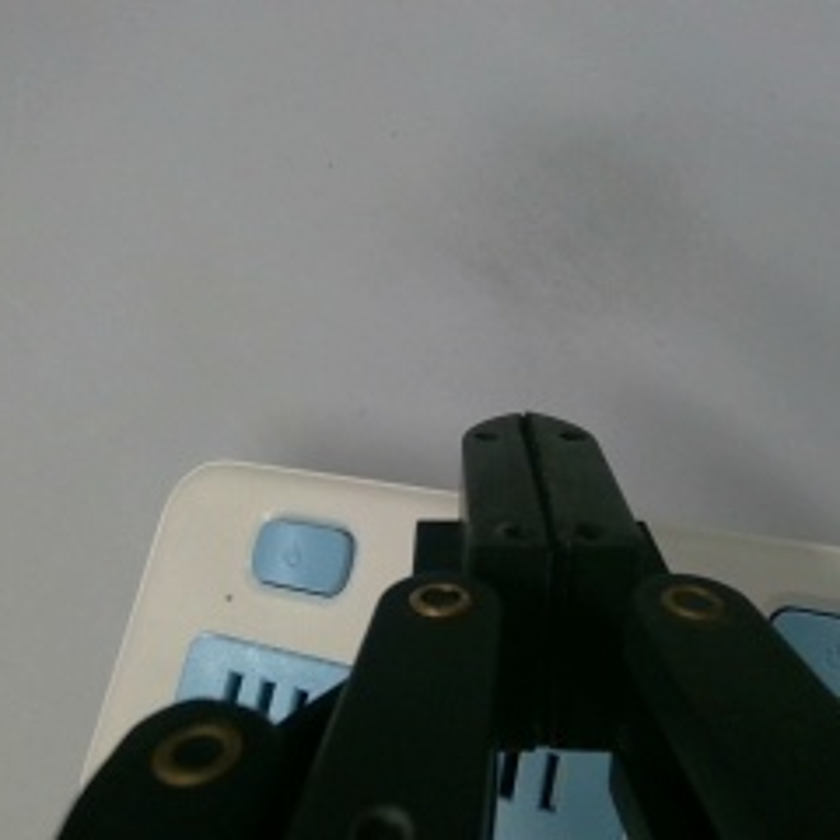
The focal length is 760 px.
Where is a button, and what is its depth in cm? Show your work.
Location: (302, 551)
Edges: (296, 590), (310, 521)
Span in the image = sqrt((310 - 296)^2 + (590 - 521)^2) = 70 px
Actual span ≈ 1.2 cm
Depth = focal length * actual span / span in the image = 760 * 1.2 / 70 = 13.0 cm
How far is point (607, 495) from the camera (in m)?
0.084
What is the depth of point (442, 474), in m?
0.161
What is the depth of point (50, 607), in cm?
18.0
